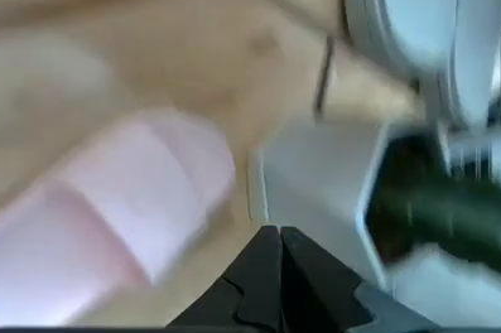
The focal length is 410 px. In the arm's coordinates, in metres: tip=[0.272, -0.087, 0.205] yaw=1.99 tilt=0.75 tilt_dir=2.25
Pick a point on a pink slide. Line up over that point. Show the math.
Pink slide: at (87, 237)
Spot straight below the gripper: (45, 163)
Gap right in the picture ~ 0.024 m
Gap up in the picture ~ -0.058 m
Picture right, in the arm's axes = (cos(yaw), sin(yaw)) = (cos(1.99), sin(1.99)) = (-0.407, 0.913)
Picture up, in the arm's axes = (-sin(yaw), cos(yaw)) = (-0.913, -0.407)
Move = gap right * picture right + gap up * picture up = 0.024 * (-0.407, 0.913) + (-0.058) * (-0.913, -0.407) = (0.043, 0.046) m
New position = tip + move = (0.272, -0.087) + (0.043, 0.046) = (0.315, -0.041) m
Length of the move = sqrt(0.043**2 + 0.046**2) = 0.063 m
Lined up before moving (within 0.02 m)? 0.063 >= 0.02, so no
